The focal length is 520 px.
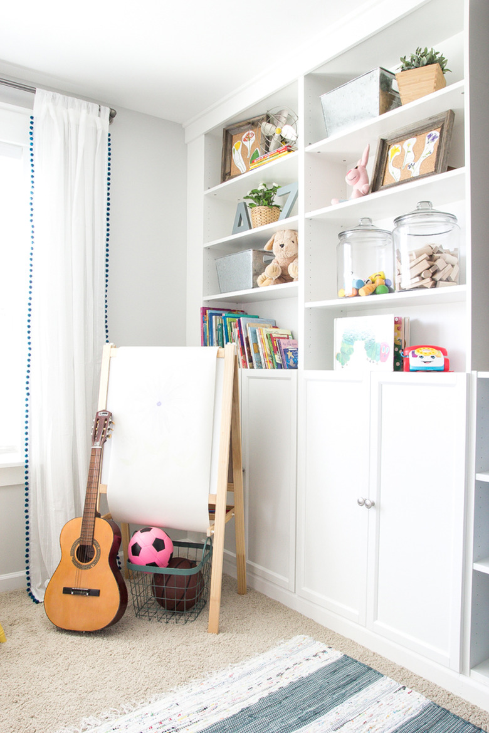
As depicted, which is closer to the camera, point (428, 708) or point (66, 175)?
point (428, 708)

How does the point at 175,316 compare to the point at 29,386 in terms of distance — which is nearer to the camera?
the point at 29,386

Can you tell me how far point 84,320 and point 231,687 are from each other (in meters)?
1.79

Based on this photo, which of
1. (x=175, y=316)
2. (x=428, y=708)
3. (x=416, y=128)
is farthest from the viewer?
(x=175, y=316)

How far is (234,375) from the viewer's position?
229 cm

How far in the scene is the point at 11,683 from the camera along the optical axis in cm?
181

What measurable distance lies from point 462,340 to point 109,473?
1.58 metres

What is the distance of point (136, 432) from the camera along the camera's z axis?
2.29m

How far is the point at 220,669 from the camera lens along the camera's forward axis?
6.19 ft

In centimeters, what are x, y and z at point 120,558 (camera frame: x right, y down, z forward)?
(-68, 105, 285)

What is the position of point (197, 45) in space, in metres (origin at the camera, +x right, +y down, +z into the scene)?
(-0.21, -1.43, 2.33)

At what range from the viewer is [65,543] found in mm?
2182

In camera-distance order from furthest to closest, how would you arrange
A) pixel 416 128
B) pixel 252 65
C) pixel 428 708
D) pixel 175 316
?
pixel 175 316 > pixel 252 65 > pixel 416 128 > pixel 428 708

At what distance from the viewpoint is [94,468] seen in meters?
2.27

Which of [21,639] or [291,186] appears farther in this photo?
[291,186]

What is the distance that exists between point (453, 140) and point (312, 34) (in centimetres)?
77

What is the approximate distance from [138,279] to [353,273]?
1336 millimetres

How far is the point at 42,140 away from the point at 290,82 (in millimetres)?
1229

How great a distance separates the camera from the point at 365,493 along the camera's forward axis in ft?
6.65

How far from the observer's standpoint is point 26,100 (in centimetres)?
261

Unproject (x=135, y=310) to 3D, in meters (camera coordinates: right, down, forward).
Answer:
(-0.63, -0.32, 3.02)

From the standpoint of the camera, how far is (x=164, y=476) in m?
2.22

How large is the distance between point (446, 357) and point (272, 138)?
154 cm
